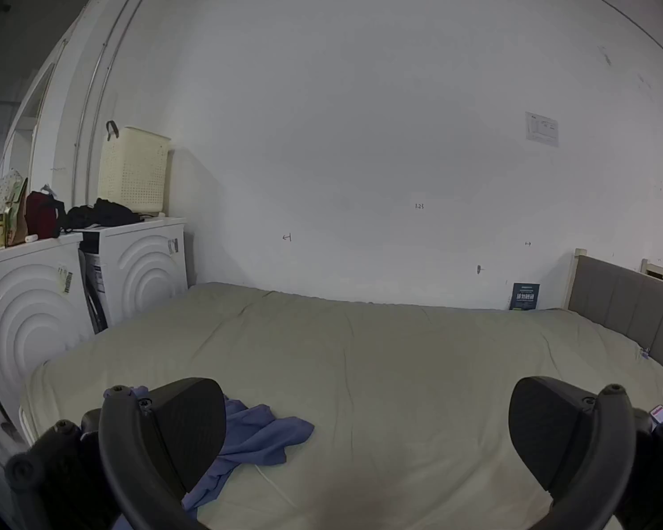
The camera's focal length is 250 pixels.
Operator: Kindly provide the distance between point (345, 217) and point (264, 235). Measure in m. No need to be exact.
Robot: That's roughly 0.44 m.
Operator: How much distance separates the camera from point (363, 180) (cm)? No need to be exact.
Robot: I'd say 115 cm.
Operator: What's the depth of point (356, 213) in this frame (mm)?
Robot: Depth: 1185 mm.
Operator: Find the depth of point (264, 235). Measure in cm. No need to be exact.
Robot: Estimated at 131 cm.
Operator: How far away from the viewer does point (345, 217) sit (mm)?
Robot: Roughly 1201 mm from the viewpoint.
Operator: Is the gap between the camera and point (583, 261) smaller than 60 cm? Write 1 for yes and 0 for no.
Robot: 0
